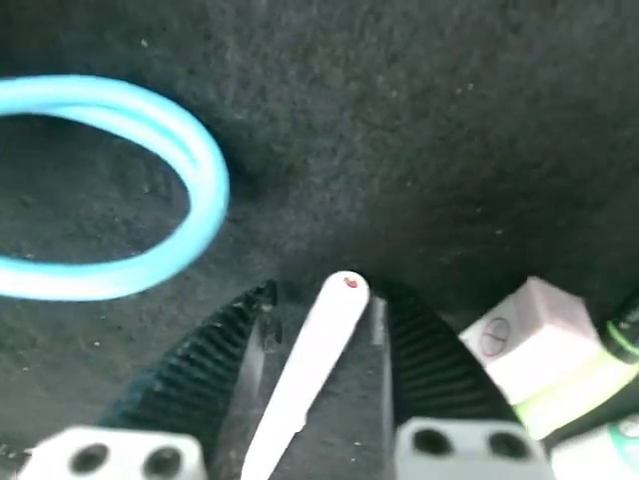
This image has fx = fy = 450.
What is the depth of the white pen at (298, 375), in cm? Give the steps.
Actual size ≈ 1.4 cm
Opposite edges: (284, 369), (321, 387)
Size in pixels = √((321 − 284)² + (387 − 369)²) = 41 px
Depth = focal length × actual size / size in pixels = 450 × 1.4 / 41 = 15.4 cm
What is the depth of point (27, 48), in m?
0.092
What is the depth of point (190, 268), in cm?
12.4
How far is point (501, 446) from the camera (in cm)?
7.8
